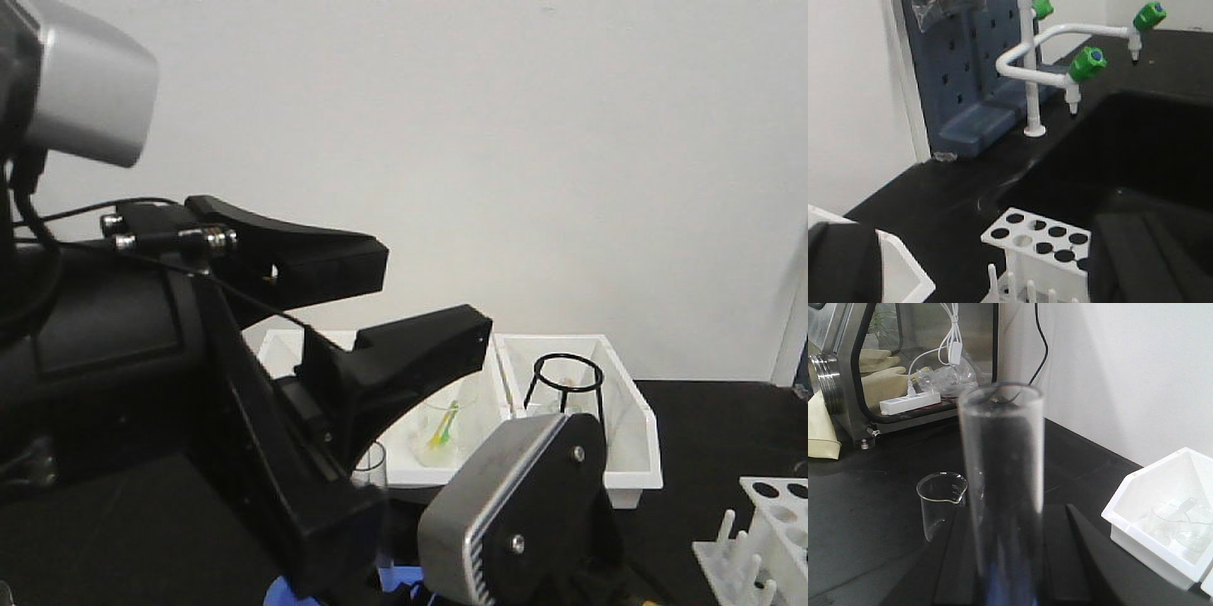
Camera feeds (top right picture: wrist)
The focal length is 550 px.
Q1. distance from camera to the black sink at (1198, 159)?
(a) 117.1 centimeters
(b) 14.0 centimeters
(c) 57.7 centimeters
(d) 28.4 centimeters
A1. a

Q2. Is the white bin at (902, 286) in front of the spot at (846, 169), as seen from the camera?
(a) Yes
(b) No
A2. a

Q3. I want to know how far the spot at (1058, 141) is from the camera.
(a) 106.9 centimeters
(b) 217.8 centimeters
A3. a

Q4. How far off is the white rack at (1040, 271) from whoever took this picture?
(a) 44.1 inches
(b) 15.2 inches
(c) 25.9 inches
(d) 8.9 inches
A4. c

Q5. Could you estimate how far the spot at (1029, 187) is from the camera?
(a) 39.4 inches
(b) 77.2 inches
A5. a

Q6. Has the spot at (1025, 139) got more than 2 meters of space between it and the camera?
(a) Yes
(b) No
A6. b

